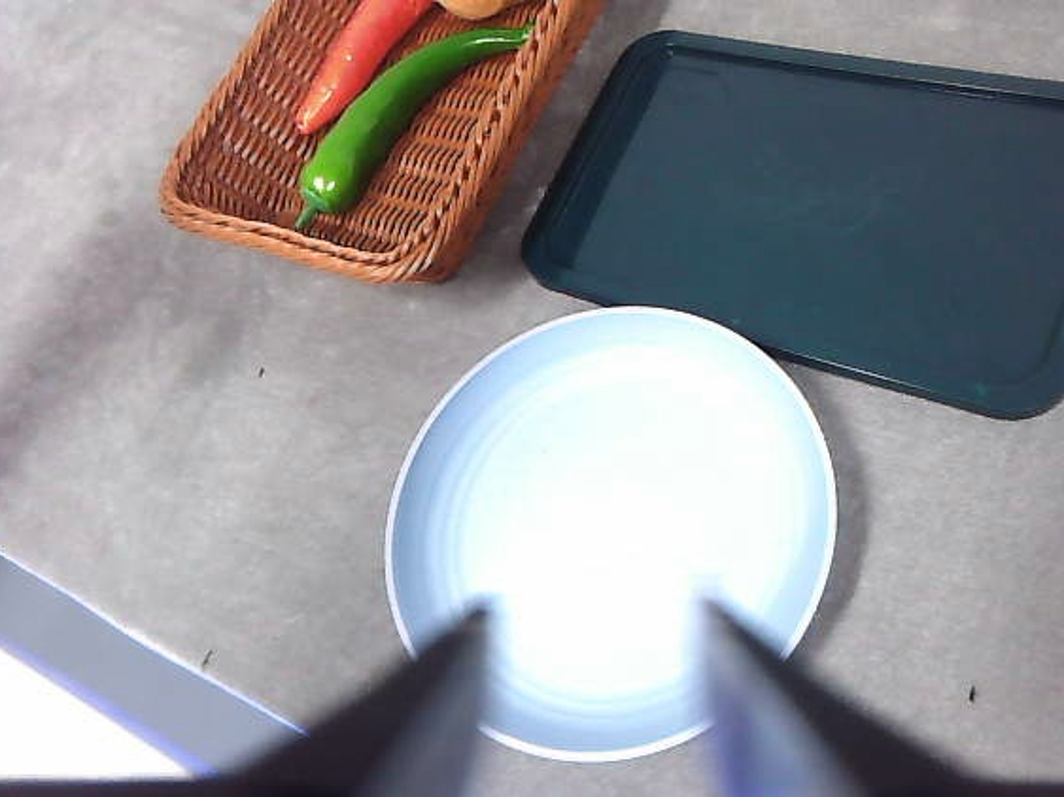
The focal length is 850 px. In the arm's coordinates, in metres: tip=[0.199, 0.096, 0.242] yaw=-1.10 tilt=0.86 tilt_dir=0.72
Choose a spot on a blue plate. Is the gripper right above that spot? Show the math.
Blue plate: pixel (613, 529)
Spot straight below the gripper: (761, 790)
Offset right in the image: about -0.056 m
Offset up in the image: about 0.108 m
Image right, in the arm's axes = (cos(yaw), sin(yaw)) = (cos(-1.10), sin(-1.10)) = (0.454, -0.891)
Image up, in the arm's axes = (-sin(yaw), cos(yaw)) = (0.891, 0.454)
Move = offset right * image right + offset up * image up = -0.056 * (0.454, -0.891) + 0.108 * (0.891, 0.454) = (0.071, 0.099) m
Target = tip + move = (0.199, 0.096) + (0.071, 0.099) = (0.270, 0.195) m
Length of the move = sqrt(0.071^2 + 0.099^2) = 0.122 m
Lined up (within 0.02 m)? 0.122 >= 0.02, so no
